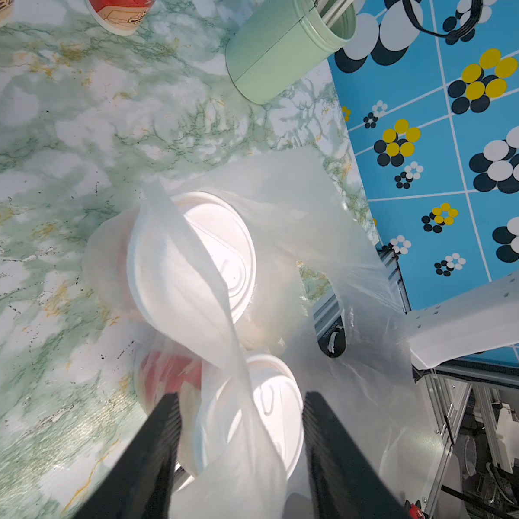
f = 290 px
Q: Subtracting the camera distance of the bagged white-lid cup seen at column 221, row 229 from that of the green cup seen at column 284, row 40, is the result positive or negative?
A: Positive.
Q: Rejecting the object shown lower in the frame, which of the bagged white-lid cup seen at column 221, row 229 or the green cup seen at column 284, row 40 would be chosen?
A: The green cup.
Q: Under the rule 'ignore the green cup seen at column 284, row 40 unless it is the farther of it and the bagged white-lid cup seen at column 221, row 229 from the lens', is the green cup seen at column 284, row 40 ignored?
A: No.
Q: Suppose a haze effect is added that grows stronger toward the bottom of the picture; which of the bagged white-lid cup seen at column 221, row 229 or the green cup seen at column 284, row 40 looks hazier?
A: The bagged white-lid cup.
